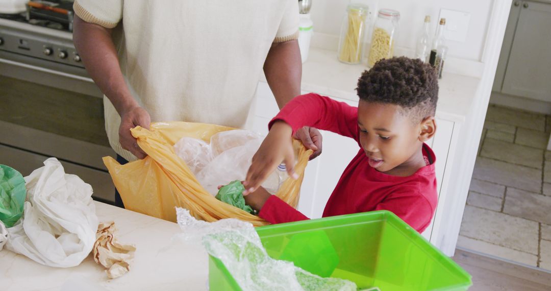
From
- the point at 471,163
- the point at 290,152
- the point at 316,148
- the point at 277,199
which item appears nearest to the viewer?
the point at 290,152

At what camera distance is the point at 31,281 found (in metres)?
0.84

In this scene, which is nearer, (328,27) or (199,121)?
(199,121)

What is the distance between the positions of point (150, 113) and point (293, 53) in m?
0.39

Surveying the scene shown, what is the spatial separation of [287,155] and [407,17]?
1555mm

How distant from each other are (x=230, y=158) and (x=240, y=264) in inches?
19.8

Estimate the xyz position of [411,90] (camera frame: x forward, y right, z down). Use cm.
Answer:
(89, 22, -9)

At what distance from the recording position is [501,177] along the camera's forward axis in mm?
3146

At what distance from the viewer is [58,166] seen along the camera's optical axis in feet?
3.35

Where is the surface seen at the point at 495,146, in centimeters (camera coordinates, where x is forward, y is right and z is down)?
(353, 144, 1)

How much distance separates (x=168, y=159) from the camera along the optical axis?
1019 millimetres

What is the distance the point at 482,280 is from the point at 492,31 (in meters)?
1.02

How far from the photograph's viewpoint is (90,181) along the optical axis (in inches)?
88.7

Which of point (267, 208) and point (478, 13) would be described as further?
point (478, 13)

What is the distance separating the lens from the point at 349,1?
226cm

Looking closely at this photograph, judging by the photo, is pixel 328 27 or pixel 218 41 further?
pixel 328 27

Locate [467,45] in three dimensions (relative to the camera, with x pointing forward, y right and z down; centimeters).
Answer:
(215, 76, -40)

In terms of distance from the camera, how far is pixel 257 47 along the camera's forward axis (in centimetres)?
131

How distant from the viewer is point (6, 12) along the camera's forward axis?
2156 mm

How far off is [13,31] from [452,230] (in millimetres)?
2003

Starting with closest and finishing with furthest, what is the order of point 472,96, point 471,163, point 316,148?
point 316,148 → point 472,96 → point 471,163

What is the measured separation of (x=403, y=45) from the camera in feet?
7.32
